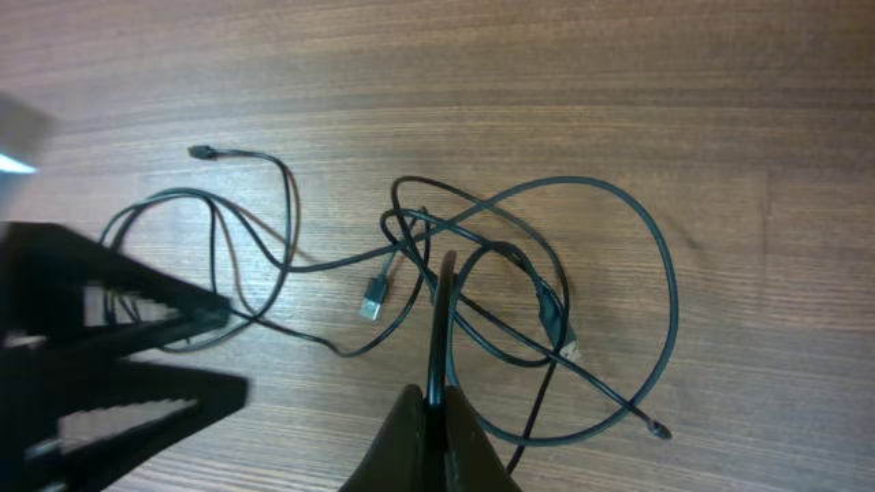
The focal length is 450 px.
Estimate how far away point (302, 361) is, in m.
0.33
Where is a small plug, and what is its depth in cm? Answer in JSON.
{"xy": [378, 286], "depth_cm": 32.7}
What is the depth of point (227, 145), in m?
0.37
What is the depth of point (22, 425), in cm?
12.0
